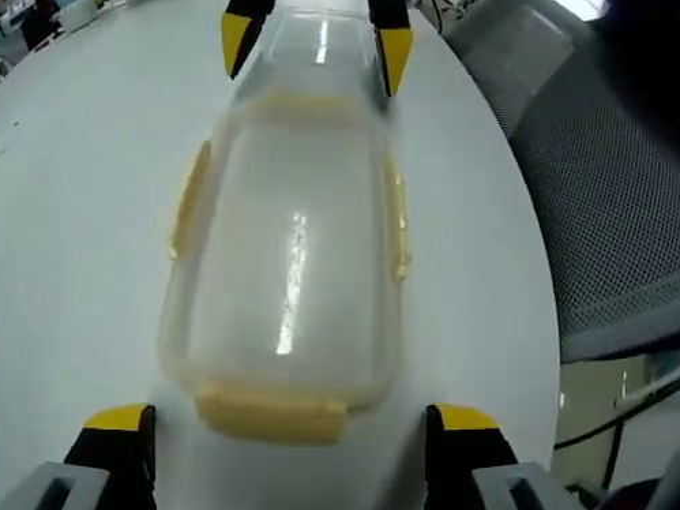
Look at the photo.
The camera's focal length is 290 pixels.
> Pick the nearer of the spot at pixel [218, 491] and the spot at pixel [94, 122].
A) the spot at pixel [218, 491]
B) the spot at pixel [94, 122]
A
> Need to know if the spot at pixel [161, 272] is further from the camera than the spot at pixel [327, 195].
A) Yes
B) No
B
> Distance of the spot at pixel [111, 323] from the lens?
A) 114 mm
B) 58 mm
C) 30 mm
A
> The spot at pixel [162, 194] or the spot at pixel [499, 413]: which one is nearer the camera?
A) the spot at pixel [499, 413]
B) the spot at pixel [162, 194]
A
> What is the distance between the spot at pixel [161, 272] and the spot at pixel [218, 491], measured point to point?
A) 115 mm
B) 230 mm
A
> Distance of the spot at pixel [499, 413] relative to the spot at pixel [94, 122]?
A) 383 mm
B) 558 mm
A
